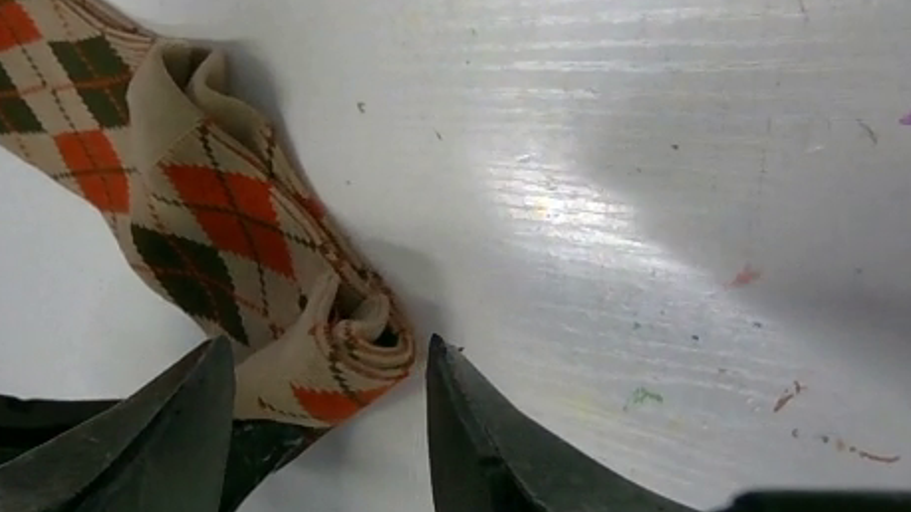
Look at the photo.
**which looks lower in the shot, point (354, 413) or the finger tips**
Point (354, 413).

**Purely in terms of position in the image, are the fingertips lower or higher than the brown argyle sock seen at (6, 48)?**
Lower.

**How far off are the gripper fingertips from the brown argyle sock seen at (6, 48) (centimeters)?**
21.6 cm.

